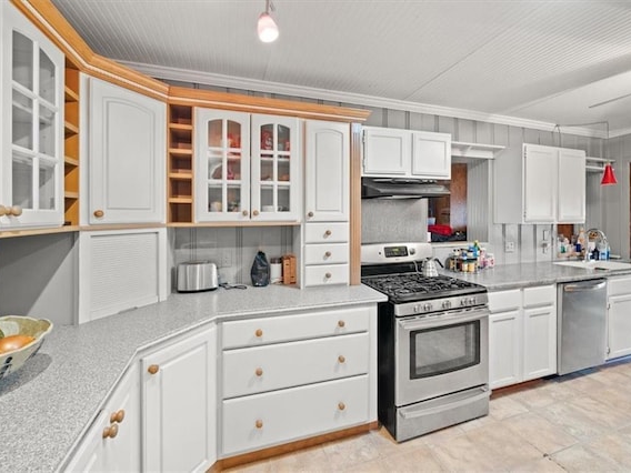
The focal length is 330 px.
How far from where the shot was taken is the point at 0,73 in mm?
1044

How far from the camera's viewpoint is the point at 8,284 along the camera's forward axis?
5.16 feet

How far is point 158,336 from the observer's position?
1.48 meters

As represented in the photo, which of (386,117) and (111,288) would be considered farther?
(386,117)

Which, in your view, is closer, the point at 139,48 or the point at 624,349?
the point at 139,48

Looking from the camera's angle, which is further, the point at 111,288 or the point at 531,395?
the point at 531,395

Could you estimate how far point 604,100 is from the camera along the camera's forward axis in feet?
9.67

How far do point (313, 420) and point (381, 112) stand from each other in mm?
2474

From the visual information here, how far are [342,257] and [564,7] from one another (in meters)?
1.87

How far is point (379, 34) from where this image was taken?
1935 millimetres

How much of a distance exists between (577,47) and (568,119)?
177 centimetres

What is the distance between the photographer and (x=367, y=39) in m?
1.98

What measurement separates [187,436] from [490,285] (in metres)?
2.19

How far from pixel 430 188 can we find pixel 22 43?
7.84 ft

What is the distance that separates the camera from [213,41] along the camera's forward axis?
2.02m

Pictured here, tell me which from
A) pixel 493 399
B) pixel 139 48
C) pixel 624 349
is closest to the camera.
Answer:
pixel 139 48

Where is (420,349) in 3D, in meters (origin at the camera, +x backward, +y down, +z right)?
(-2.14, 0.73, 0.69)

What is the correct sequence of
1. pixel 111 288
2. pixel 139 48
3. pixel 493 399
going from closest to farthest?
pixel 111 288, pixel 139 48, pixel 493 399

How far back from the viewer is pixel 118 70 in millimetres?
1720

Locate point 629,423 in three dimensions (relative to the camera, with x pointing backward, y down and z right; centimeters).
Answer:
(-222, 129, 216)

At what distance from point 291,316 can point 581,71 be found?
107 inches

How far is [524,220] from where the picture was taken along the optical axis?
3.12m

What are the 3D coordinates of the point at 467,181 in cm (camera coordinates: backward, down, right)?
(-361, -60, 167)
